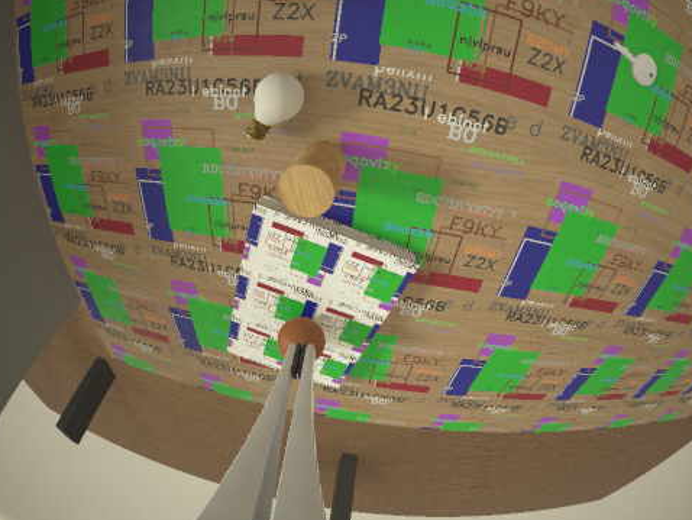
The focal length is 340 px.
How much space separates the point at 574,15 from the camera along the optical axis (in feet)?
0.47

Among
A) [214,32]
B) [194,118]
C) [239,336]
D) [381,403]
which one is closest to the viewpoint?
[214,32]

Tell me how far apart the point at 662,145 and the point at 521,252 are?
0.517 feet

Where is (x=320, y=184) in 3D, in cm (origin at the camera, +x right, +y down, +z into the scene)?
(-1.4, -4.2, 18.9)

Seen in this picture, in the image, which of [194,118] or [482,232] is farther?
[482,232]

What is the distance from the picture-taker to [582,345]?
0.31m

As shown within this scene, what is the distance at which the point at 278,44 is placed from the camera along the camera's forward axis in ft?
0.61

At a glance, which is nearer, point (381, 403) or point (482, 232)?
point (482, 232)

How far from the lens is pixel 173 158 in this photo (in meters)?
0.24

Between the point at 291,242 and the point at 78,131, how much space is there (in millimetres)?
235

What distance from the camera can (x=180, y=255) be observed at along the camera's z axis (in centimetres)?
30.1

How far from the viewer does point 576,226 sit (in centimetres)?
23.2

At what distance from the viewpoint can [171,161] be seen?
244 millimetres

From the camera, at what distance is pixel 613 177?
20.2 cm

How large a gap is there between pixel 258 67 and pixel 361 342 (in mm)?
248

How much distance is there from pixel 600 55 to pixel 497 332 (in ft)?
0.86

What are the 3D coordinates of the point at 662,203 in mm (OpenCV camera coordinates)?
(275, -51, 202)
